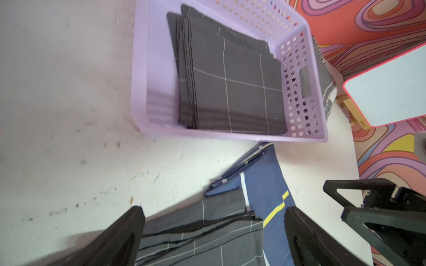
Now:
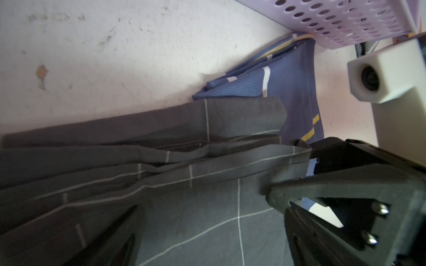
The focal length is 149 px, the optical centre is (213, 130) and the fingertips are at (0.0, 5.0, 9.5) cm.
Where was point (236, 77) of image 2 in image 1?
[226, 179]
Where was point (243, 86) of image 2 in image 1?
[229, 185]
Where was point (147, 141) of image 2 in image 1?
[172, 227]
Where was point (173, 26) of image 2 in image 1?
[185, 162]
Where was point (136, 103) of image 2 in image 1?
[166, 206]
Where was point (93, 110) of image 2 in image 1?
[148, 213]
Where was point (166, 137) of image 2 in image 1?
[181, 224]
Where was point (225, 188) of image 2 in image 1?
[213, 253]
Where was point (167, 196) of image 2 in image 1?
[182, 262]
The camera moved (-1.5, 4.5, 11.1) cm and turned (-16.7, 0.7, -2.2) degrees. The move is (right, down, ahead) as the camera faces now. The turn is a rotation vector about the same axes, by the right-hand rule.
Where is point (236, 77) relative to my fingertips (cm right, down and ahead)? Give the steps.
Same point in image 1: (226, 179)
Lens distortion: small, but non-square pixels can throw off triangulation
Depth ≈ 12.3 cm
Right of the camera ≈ 1.9 cm
Down from the camera ≈ -4.1 cm
From the fingertips = (right, down, depth) - fingertips = (1.9, -4.1, 12.3) - (0.0, 5.0, 9.5) = (1.9, -9.1, 2.8) cm
Between the fingers? no
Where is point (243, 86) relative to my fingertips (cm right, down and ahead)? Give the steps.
Same point in image 1: (229, 185)
Lens distortion: small, but non-square pixels can throw off triangulation
Depth ≈ 12.2 cm
Right of the camera ≈ 2.5 cm
Down from the camera ≈ -3.4 cm
From the fingertips = (right, down, depth) - fingertips = (2.5, -3.4, 12.2) - (0.0, 5.0, 9.5) = (2.5, -8.4, 2.7) cm
Between the fingers? no
